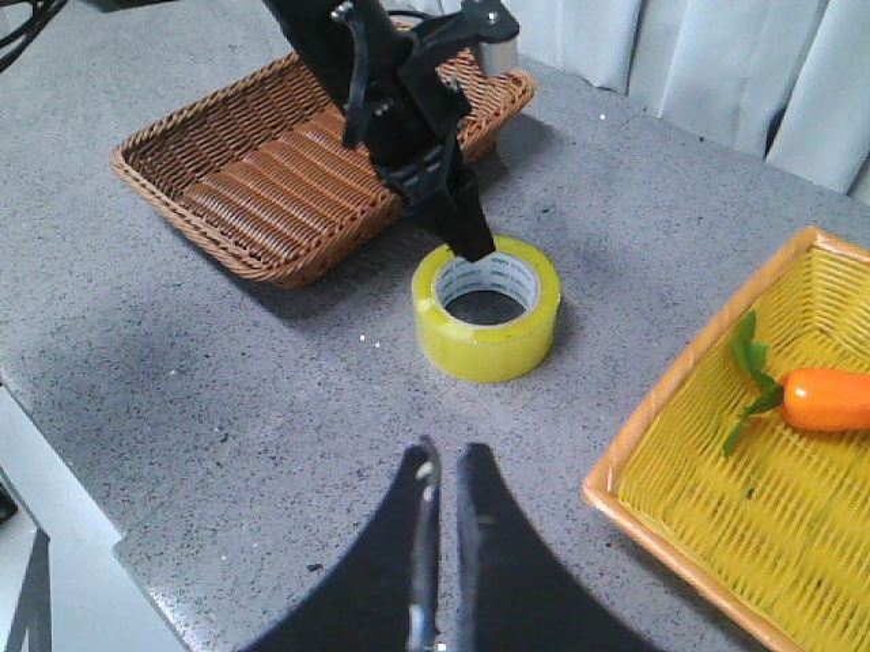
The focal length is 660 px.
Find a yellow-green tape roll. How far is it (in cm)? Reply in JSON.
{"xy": [484, 353], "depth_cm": 47.3}
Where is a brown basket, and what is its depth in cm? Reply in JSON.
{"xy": [246, 169], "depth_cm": 65.2}
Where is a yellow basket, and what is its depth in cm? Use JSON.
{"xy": [763, 526], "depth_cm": 40.8}
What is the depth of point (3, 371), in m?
0.526
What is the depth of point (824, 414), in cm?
42.5
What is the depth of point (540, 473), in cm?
45.1
